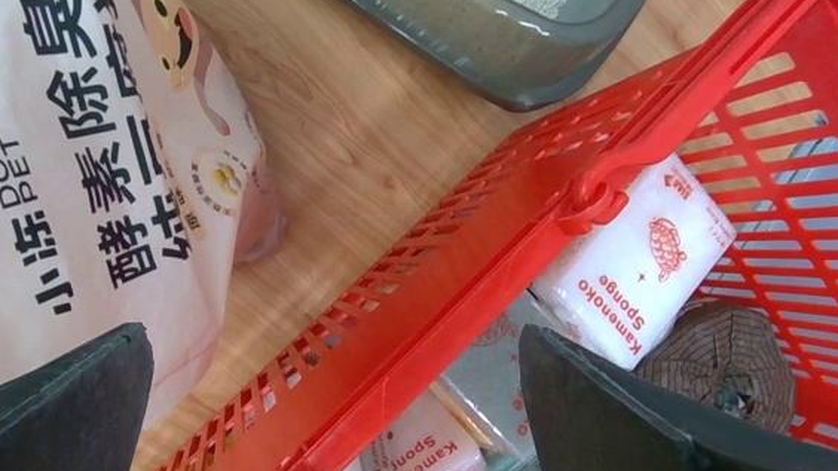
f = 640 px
if the hand moves 8 centimetres straight ahead, does it still fall short of the red basket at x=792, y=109
A) Yes
B) No
=> A) Yes
Sighting down the gripper, is the printed paper litter bag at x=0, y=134 within 4 centimetres of that line?
A) Yes
B) No
=> B) No
Looking down the gripper's axis, how far ahead of the tips is the litter box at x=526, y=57?
A) 24.6 centimetres
B) 105.0 centimetres
C) 50.8 centimetres
D) 217.0 centimetres
=> A) 24.6 centimetres
Where's the red basket relative to the claw, left or right?
A) left
B) right
=> B) right
Please estimate how far the printed paper litter bag lies ahead of the gripper tips along its pointing axis.
A) 6.9 centimetres
B) 3.5 centimetres
=> A) 6.9 centimetres
sideways offset the litter box vs gripper
A) 11.4 centimetres right
B) 11.4 centimetres left
=> A) 11.4 centimetres right
